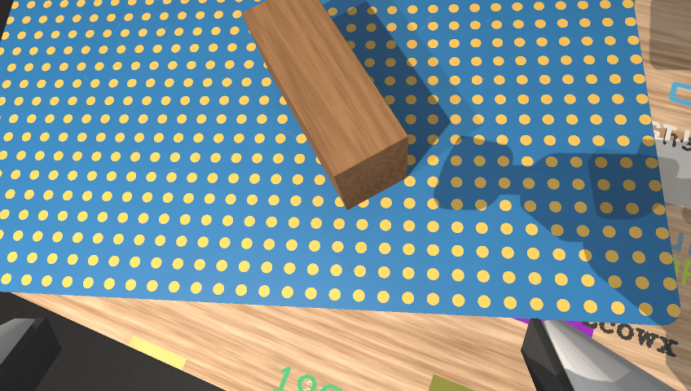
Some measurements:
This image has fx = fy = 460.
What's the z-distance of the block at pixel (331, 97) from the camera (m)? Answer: Looks like 0.275 meters.
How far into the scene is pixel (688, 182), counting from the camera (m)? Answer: It's 0.310 meters away.
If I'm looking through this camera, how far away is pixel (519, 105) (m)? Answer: 0.339 meters from the camera.
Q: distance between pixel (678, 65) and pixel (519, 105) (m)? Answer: Just about 0.118 meters.
